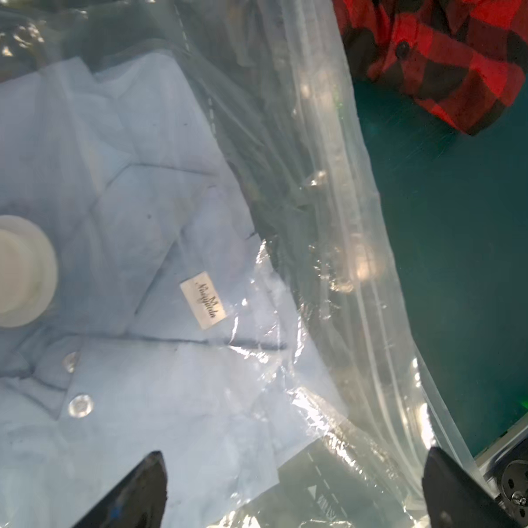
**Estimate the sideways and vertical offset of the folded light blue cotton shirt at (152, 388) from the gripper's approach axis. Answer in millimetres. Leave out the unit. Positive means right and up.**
(-90, -57)

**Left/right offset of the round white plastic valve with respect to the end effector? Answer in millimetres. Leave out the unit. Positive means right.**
-147

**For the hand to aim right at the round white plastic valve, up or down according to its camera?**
up

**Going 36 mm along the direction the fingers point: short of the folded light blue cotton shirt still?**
Yes.

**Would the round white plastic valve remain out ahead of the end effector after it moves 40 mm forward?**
Yes.

